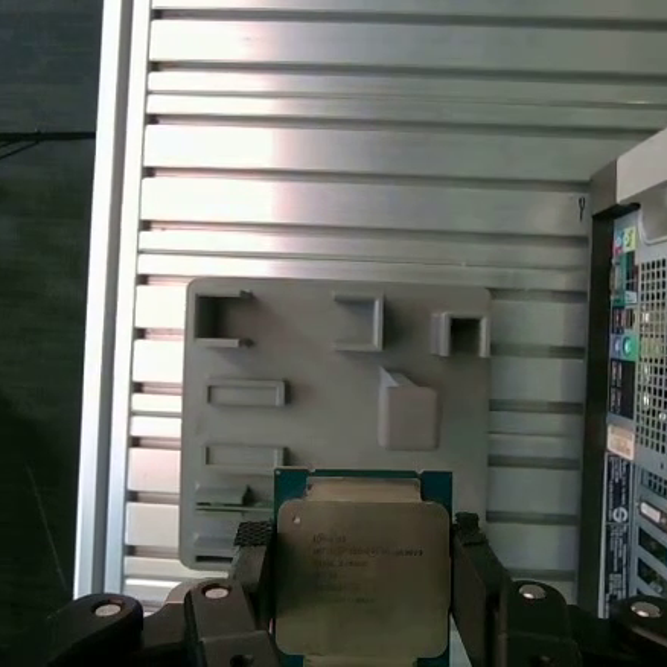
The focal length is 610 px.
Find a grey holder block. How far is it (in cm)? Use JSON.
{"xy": [407, 404], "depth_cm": 29.0}
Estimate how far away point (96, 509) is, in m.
0.44
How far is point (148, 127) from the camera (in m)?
0.45
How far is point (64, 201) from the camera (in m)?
1.32
